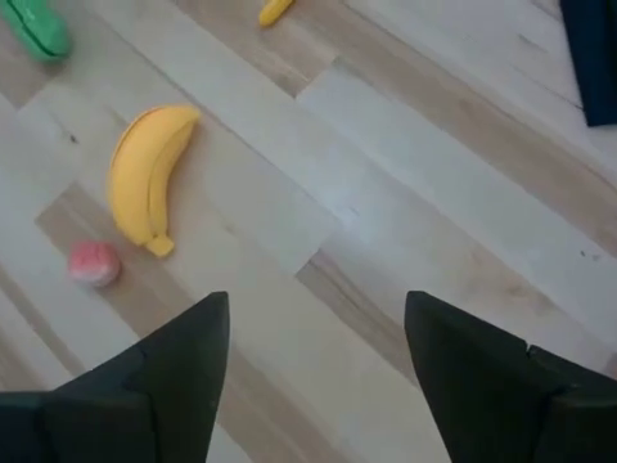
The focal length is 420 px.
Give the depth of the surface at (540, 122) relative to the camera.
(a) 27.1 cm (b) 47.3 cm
(a) 27.1 cm
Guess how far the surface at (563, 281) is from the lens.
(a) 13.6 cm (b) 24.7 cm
(b) 24.7 cm
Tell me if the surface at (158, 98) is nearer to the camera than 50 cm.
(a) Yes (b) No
(a) Yes
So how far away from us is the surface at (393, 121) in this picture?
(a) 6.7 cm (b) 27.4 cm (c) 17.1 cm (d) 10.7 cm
(b) 27.4 cm
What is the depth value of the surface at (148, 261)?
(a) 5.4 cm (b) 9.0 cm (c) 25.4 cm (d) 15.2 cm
(c) 25.4 cm
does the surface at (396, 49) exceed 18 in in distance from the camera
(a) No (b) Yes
(a) No
